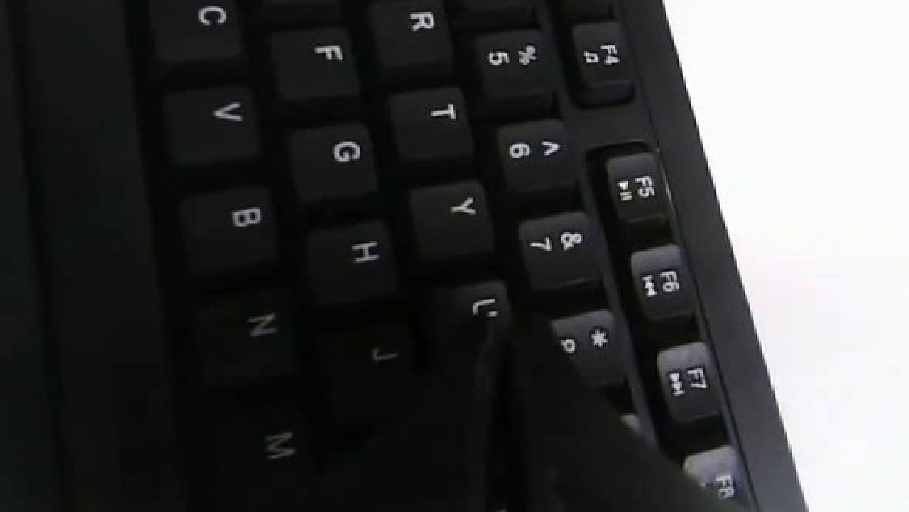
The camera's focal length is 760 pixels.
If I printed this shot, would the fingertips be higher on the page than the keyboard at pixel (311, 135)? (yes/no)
No
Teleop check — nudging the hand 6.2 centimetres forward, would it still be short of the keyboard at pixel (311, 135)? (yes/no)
No
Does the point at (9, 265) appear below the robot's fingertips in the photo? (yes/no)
No
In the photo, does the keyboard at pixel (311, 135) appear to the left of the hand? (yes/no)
Yes
